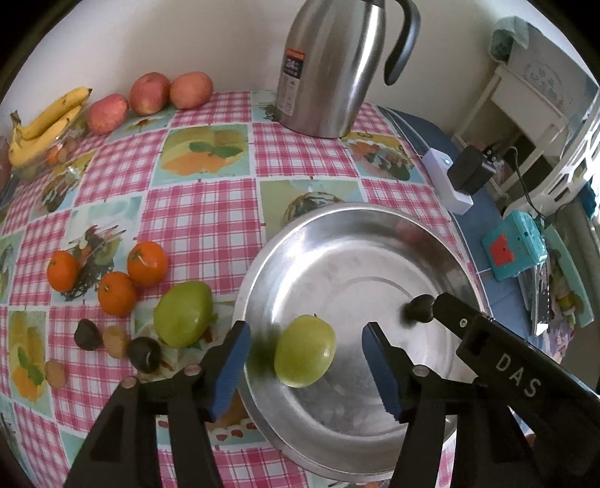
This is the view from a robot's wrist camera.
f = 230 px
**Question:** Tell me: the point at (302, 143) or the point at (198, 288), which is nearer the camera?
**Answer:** The point at (198, 288).

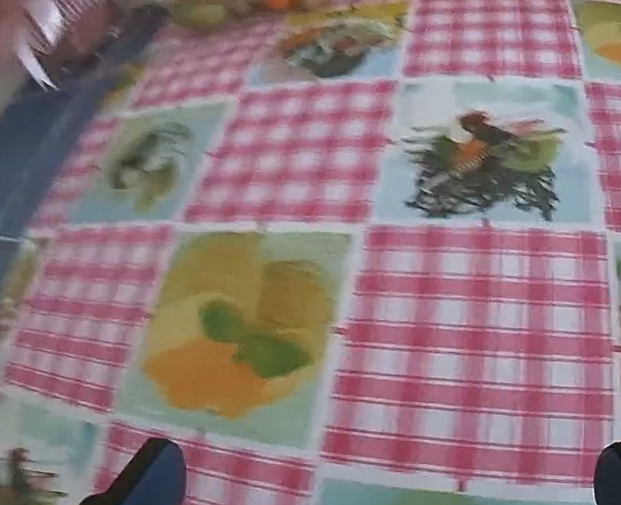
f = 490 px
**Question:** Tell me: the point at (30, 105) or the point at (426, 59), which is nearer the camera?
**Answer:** The point at (426, 59).

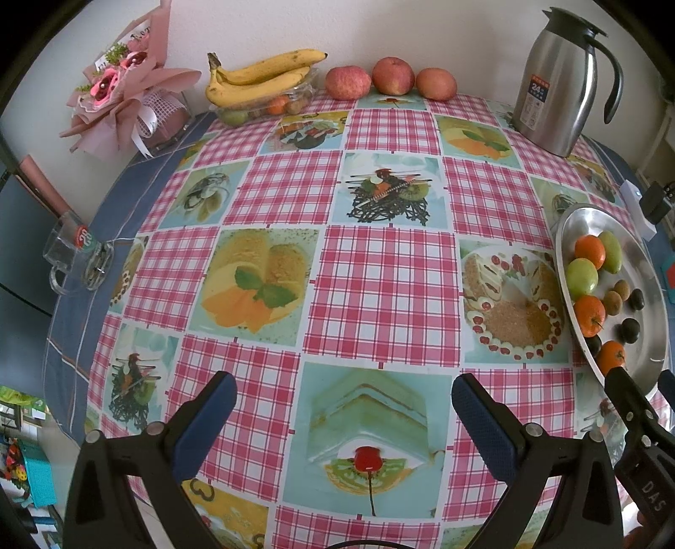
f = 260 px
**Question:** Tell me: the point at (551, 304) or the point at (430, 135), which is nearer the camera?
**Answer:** The point at (551, 304).

